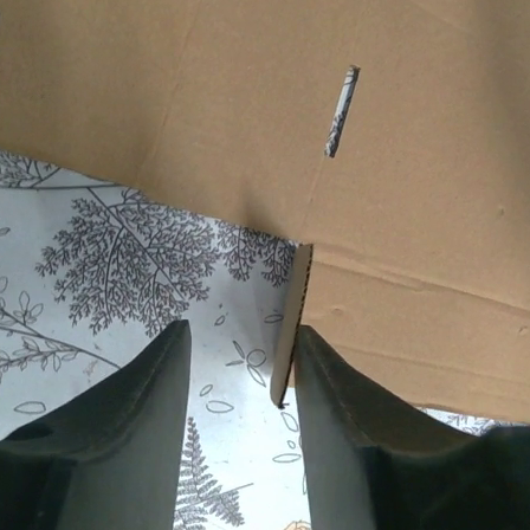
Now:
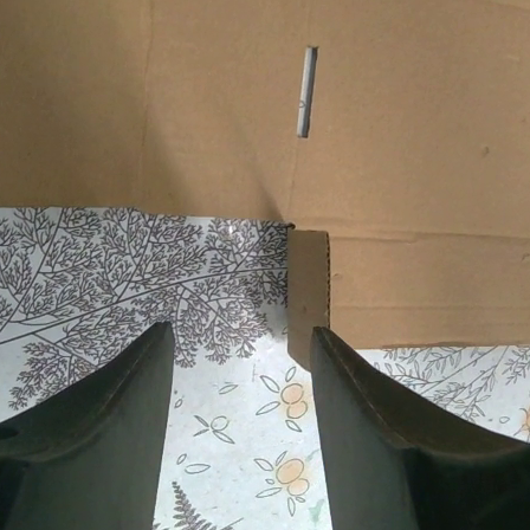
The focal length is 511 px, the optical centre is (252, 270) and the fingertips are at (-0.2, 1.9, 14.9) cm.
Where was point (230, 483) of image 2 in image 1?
[235, 450]
